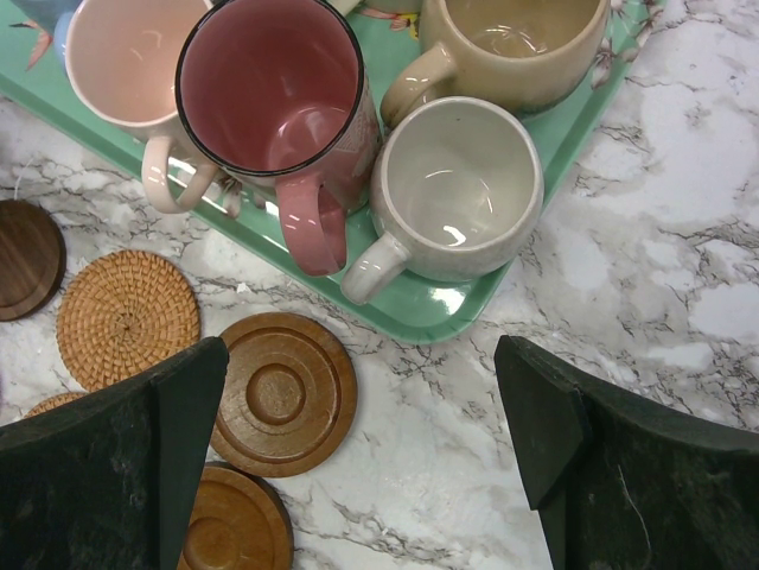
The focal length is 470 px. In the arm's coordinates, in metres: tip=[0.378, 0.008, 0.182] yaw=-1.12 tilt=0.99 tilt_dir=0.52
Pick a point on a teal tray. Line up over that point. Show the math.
Teal tray: pixel (420, 311)
Where the gripper would land: (390, 340)
Error right in the picture: about 0.019 m
Error up in the picture: about 0.019 m
Picture right, in the arm's axes = (cos(yaw), sin(yaw)) = (cos(-1.12), sin(-1.12)) = (0.436, -0.900)
Picture up, in the arm's axes = (-sin(yaw), cos(yaw)) = (0.900, 0.436)
Move = error right * picture right + error up * picture up = 0.019 * (0.436, -0.900) + 0.019 * (0.900, 0.436) = (0.025, -0.009) m
New position = tip + move = (0.378, 0.008) + (0.025, -0.009) = (0.403, -0.001) m
Length of the move = sqrt(0.025^2 + (-0.009)^2) = 0.027 m
Lined up before moving (within 0.02 m)? 0.027 >= 0.02, so no
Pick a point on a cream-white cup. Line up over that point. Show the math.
Cream-white cup: pixel (457, 181)
Where the gripper would land: (390, 340)
Error right in the picture: about 0.044 m
Error up in the picture: about 0.103 m
Picture right, in the arm's axes = (cos(yaw), sin(yaw)) = (cos(-1.12), sin(-1.12)) = (0.436, -0.900)
Picture up, in the arm's axes = (-sin(yaw), cos(yaw)) = (0.900, 0.436)
Move = error right * picture right + error up * picture up = 0.044 * (0.436, -0.900) + 0.103 * (0.900, 0.436) = (0.112, 0.005) m
New position = tip + move = (0.378, 0.008) + (0.112, 0.005) = (0.490, 0.013) m
Length of the move = sqrt(0.112^2 + 0.005^2) = 0.112 m
Lined up before moving (within 0.02 m)? 0.112 >= 0.02, so no
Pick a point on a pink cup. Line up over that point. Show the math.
Pink cup: pixel (275, 103)
Where the gripper would land: (390, 340)
Error right in the picture: about -0.066 m
Error up in the picture: about 0.143 m
Picture right, in the arm's axes = (cos(yaw), sin(yaw)) = (cos(-1.12), sin(-1.12)) = (0.436, -0.900)
Picture up, in the arm's axes = (-sin(yaw), cos(yaw)) = (0.900, 0.436)
Move = error right * picture right + error up * picture up = -0.066 * (0.436, -0.900) + 0.143 * (0.900, 0.436) = (0.100, 0.122) m
New position = tip + move = (0.378, 0.008) + (0.100, 0.122) = (0.478, 0.130) m
Length of the move = sqrt(0.100^2 + 0.122^2) = 0.158 m
Lined up before moving (within 0.02 m)? 0.158 >= 0.02, so no
